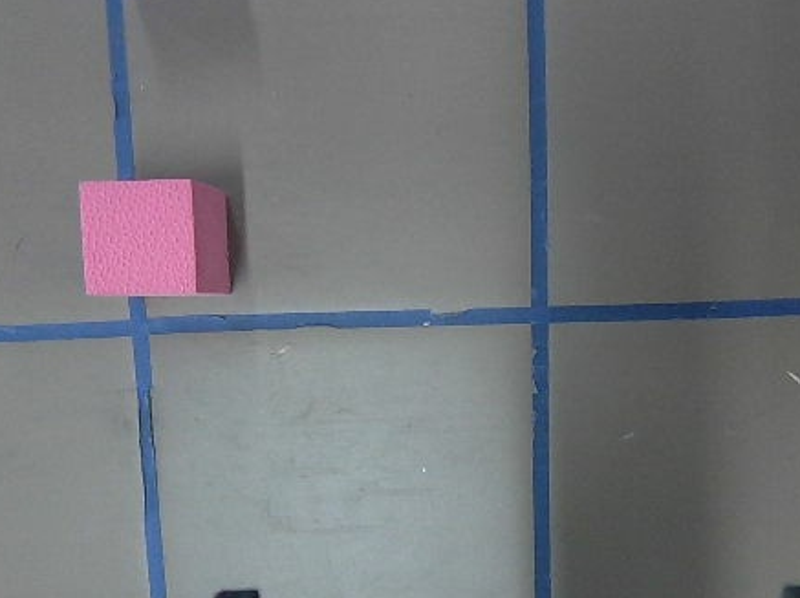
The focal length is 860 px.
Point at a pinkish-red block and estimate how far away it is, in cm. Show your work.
Position in the image: (152, 233)
Edge pixels: (82, 240), (227, 236)
Apparent size = √((227 − 82)² + (240 − 236)²) = 145 px
Actual size ≈ 7.7 cm
Distance from the camera = focal length × actual size ÷ apparent size = 860 × 7.7 ÷ 145 = 45.7 cm
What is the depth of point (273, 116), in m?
0.492
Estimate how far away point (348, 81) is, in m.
0.488
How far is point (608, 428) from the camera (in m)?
0.509
